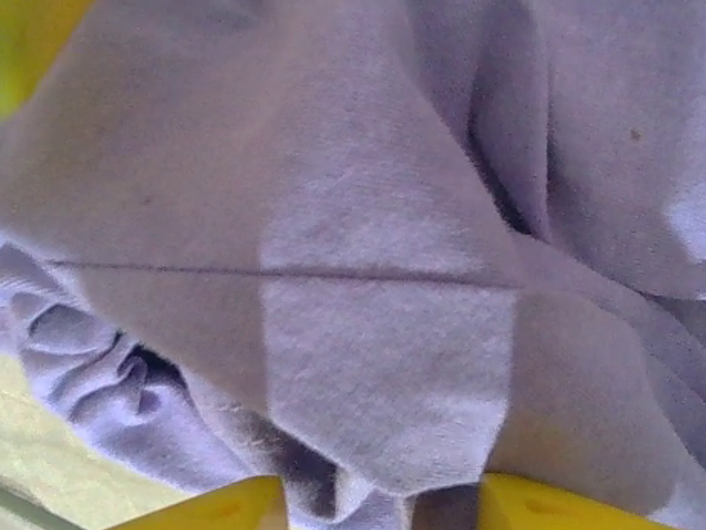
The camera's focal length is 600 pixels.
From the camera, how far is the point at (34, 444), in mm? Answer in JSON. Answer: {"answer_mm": 209}
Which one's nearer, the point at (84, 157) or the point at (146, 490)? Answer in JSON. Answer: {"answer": "point at (84, 157)"}
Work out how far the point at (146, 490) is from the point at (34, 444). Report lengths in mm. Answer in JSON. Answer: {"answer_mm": 46}
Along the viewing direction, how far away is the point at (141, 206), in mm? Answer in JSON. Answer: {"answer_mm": 83}
